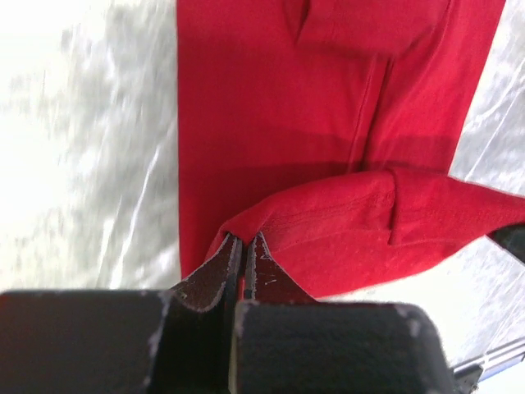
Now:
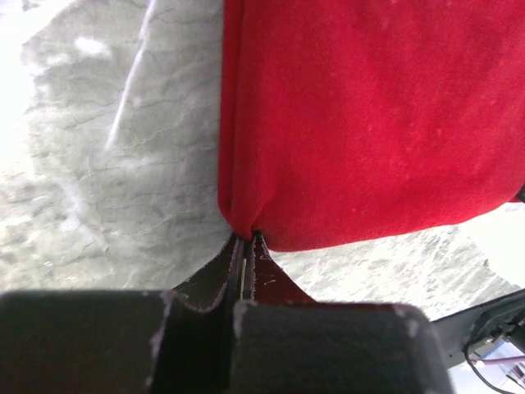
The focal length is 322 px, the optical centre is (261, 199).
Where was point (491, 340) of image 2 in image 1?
out of view
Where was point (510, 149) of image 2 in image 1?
hidden
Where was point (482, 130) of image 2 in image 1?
hidden
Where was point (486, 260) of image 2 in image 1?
hidden
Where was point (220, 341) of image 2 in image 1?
on the gripper
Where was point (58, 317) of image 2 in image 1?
on the gripper
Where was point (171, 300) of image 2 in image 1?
on the gripper
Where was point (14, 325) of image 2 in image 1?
on the gripper
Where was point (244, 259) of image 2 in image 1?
on the gripper
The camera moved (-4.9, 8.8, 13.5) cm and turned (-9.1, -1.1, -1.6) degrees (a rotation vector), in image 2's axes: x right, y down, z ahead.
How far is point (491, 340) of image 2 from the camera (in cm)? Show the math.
Match in image 1: out of view, so can't triangulate
Depth ≈ 42.5 cm
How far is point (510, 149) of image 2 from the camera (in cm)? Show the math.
Match in image 1: hidden, so can't triangulate
Depth ≈ 19.4 cm
